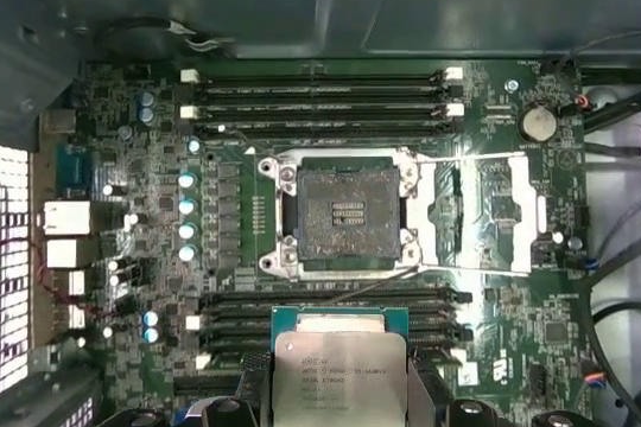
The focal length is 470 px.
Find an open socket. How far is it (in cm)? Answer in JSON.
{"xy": [346, 211], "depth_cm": 27.2}
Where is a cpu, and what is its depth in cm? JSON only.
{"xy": [332, 390], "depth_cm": 15.1}
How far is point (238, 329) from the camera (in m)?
0.266
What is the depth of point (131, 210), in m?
0.271
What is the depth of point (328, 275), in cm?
27.1
